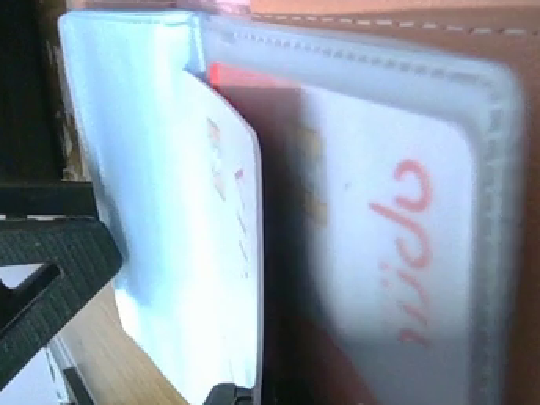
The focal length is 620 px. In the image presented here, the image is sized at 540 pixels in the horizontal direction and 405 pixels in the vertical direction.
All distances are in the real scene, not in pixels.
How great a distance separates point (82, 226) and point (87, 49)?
4.6 cm

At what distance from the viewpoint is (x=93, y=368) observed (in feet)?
1.32

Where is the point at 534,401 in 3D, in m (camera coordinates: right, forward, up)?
(0.025, 0.058, -0.019)

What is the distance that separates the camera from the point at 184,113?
0.11 m

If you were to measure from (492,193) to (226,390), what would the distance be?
0.163 ft

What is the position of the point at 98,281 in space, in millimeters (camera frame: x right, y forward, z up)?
(-46, 163, -21)

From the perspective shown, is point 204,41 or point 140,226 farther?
point 140,226

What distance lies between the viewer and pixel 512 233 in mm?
55

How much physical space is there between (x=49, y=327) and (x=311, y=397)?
9.6 centimetres

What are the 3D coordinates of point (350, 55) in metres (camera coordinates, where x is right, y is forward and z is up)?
(0.009, 0.068, 0.016)

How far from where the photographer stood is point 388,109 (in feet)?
0.21

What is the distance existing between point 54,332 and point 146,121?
7.0cm

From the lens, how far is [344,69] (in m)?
0.07

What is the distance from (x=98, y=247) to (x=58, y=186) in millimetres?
35

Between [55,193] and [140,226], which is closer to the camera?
[140,226]

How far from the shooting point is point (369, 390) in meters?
0.08

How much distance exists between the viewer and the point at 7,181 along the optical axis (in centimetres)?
19.0

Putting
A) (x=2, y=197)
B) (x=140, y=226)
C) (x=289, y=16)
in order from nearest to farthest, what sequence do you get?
(x=289, y=16), (x=140, y=226), (x=2, y=197)

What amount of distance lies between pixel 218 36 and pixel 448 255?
0.05m

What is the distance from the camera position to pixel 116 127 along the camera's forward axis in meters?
0.14

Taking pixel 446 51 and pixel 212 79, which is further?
pixel 212 79

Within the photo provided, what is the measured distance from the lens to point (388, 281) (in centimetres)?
7.0

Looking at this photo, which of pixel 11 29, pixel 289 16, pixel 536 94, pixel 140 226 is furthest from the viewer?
pixel 11 29
